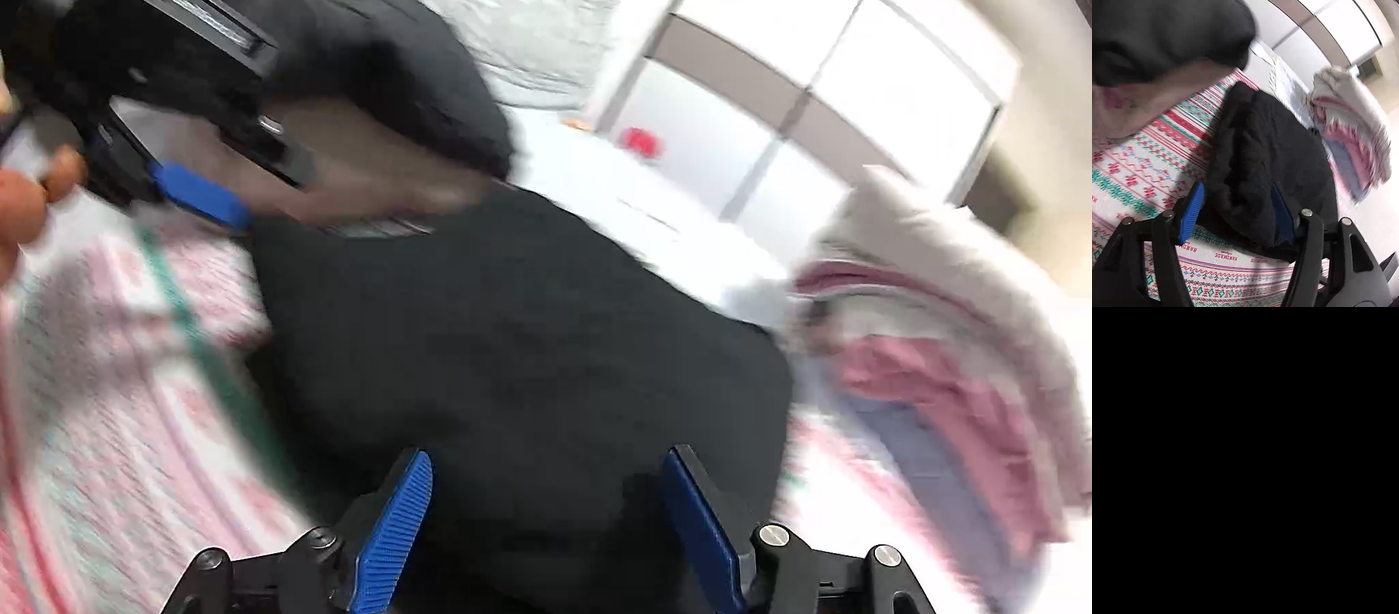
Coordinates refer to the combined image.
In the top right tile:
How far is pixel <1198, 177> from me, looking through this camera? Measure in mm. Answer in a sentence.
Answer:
Pixel <1198, 177> appears at a camera distance of 195 mm.
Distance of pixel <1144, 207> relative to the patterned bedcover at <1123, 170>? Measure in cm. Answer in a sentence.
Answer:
As the crow flies, the patterned bedcover at <1123, 170> to pixel <1144, 207> is 5.0 cm.
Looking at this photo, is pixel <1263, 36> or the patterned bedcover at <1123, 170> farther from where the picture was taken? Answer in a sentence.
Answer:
Between the patterned bedcover at <1123, 170> and pixel <1263, 36>, the one that lies farther from the camera is pixel <1263, 36>.
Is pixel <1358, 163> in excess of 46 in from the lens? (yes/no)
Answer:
No
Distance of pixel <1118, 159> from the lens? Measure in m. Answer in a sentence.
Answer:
The camera sees pixel <1118, 159> at a depth of 0.123 m.
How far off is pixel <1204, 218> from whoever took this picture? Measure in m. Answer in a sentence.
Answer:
Pixel <1204, 218> sits 0.160 m from the camera.
